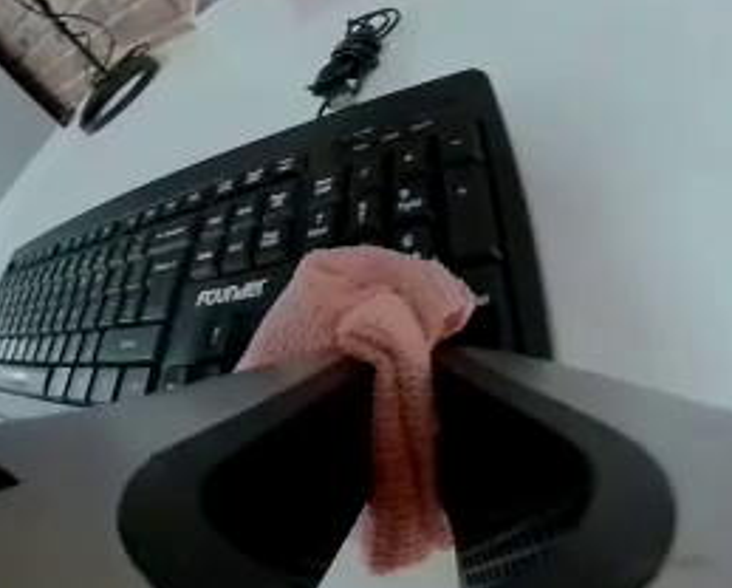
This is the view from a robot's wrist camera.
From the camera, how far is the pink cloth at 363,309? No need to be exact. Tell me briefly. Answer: The pink cloth at 363,309 sits about 112 millimeters away.
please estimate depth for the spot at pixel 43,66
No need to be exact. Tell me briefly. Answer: It's 815 millimeters away.
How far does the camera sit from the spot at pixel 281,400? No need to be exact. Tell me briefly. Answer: 88 millimeters.
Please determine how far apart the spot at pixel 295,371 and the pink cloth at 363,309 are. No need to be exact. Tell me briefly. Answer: My estimate is 23 millimeters.
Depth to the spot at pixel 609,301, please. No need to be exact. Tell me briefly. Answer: The camera is 115 millimeters from the spot at pixel 609,301.
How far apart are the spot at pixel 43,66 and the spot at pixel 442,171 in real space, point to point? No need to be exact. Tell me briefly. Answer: roughly 1154 millimeters
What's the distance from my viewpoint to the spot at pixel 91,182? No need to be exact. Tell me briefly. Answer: Close to 391 millimeters.
